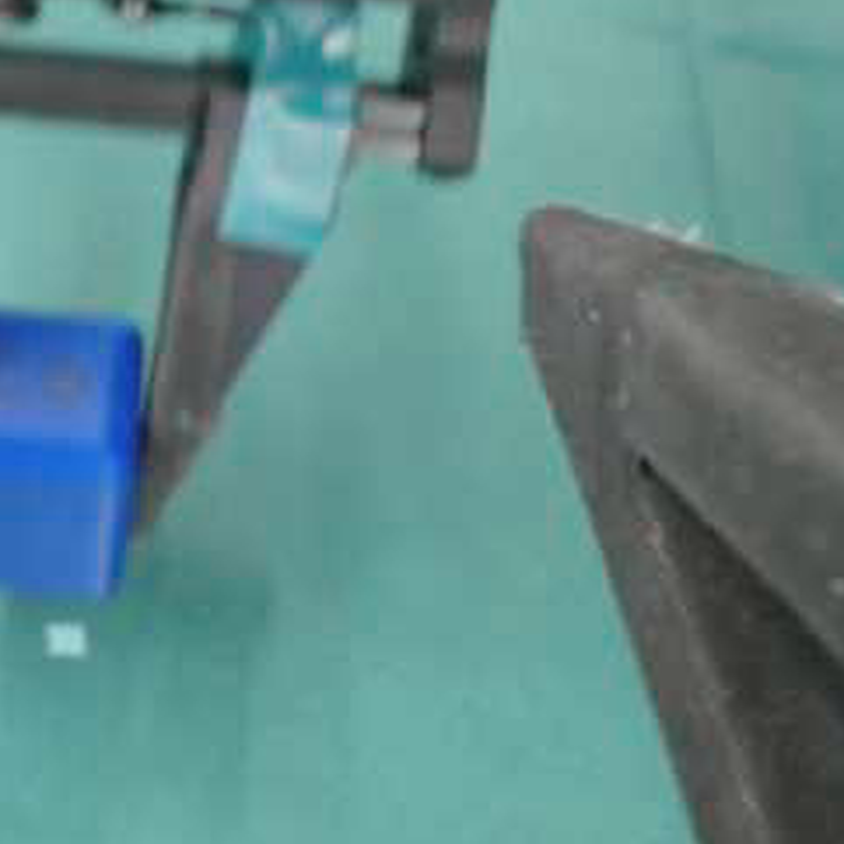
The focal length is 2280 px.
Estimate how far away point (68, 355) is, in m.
0.36
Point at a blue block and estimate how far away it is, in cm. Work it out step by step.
Pixel: (26, 400)
Opposite edges: (12, 588), (33, 316)
Span in the image = √((33 − 12)² + (588 − 316)²) = 273 px
Real span ≈ 4.3 cm
Depth = focal length × real span / span in the image = 2280 × 4.3 / 273 = 35.9 cm
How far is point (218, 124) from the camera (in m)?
0.33
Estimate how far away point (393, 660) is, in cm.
42.9
